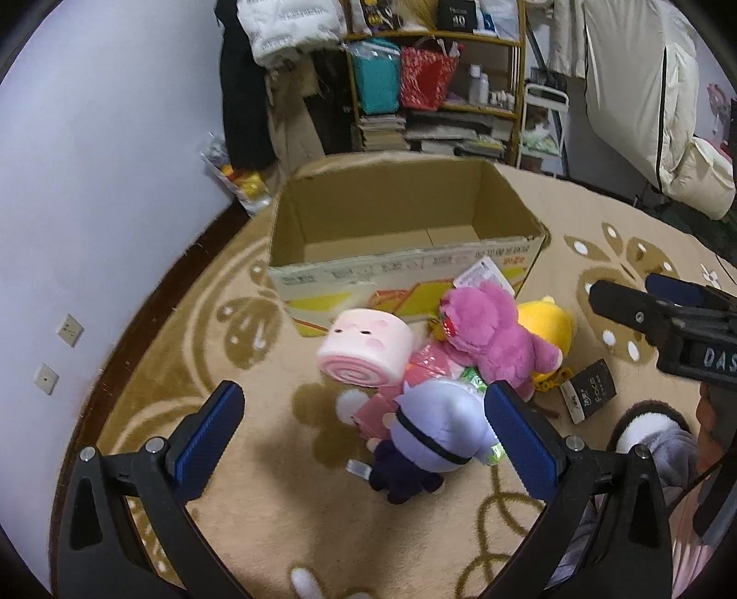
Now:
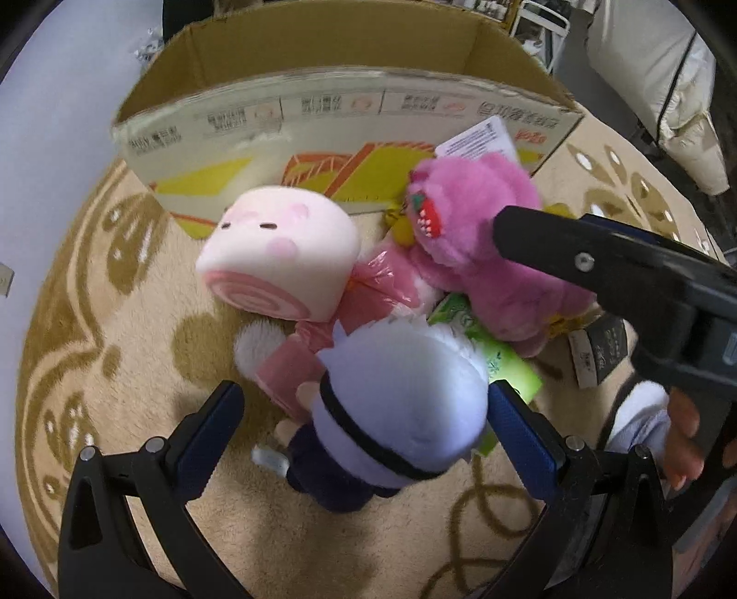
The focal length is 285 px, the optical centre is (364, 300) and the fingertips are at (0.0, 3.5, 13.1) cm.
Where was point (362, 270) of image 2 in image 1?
[416, 357]
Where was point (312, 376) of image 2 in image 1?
[390, 411]
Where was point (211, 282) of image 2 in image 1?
[327, 363]
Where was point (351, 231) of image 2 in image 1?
[409, 335]
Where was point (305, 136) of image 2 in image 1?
[382, 281]
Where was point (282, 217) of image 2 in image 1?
[372, 327]
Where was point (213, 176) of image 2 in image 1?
[327, 300]
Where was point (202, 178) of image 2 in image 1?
[321, 301]
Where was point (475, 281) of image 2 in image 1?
[480, 357]
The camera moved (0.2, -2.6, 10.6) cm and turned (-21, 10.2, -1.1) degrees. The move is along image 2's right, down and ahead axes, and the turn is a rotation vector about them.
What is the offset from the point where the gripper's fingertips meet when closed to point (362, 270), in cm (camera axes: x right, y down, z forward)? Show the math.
In image 1: (416, 357)
Lens distortion: too large to triangulate
Depth by eye ≈ 14.9 cm
Right of the camera = (x - centre x) · depth / focal length = (362 - 364) · 14.9 / 285 = -0.1 cm
Down from the camera = (y - centre y) · depth / focal length = (270 - 300) · 14.9 / 285 = -1.6 cm
From the fingertips = (right, down, depth) - fingertips = (-0.1, -1.6, 14.9) - (0.0, 3.5, 13.1) = (-0.1, -5.1, 1.8) cm
Is that point where the fingertips would close? no
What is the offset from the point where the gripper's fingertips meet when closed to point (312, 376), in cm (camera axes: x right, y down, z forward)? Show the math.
In image 1: (390, 411)
Lens distortion: too large to triangulate
Depth by eye ≈ 12.5 cm
Right of the camera = (x - centre x) · depth / focal length = (312 - 364) · 12.5 / 285 = -2.3 cm
Down from the camera = (y - centre y) · depth / focal length = (376 - 300) · 12.5 / 285 = 3.3 cm
From the fingertips = (right, down, depth) - fingertips = (-2.3, 3.3, 12.5) - (0.0, 3.5, 13.1) = (-2.3, -0.2, -0.6) cm
Is that point where the fingertips would close? maybe
